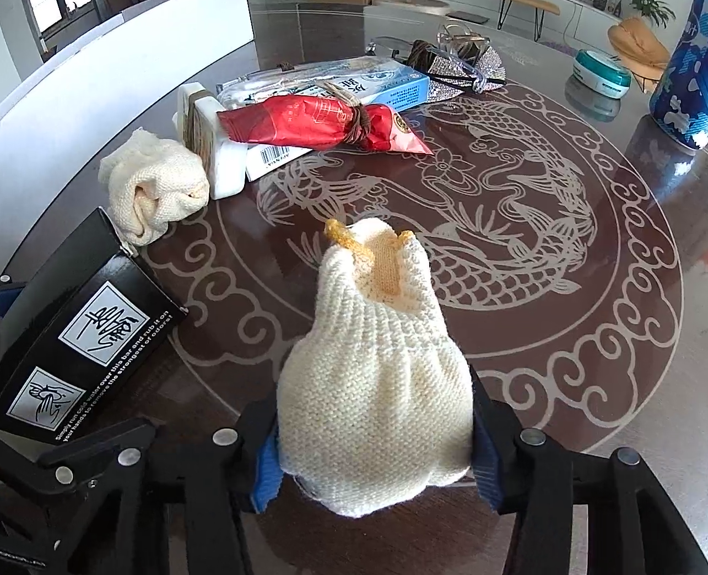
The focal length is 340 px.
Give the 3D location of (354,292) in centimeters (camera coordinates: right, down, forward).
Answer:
(0.0, 0.1, 10.6)

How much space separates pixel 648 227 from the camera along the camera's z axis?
157 mm

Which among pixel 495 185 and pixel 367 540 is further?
pixel 495 185

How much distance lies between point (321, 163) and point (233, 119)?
64 millimetres

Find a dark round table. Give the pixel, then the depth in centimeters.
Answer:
(619, 359), 12.0 centimeters

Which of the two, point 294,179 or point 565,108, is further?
point 565,108

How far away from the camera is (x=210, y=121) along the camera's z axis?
0.476 ft

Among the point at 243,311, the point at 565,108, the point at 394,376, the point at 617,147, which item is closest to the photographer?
the point at 394,376

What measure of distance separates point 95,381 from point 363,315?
11.8cm

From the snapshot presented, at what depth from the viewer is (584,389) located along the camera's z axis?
0.381 ft

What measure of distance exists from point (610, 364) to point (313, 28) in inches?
18.37

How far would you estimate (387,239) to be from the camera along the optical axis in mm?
130

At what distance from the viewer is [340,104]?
158mm

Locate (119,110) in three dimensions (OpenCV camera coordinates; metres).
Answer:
(-0.222, -0.162, 0.229)

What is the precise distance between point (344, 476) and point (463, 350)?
74 millimetres

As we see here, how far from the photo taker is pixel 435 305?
10.7cm

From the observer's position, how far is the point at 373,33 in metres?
0.320

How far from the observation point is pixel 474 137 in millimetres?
200
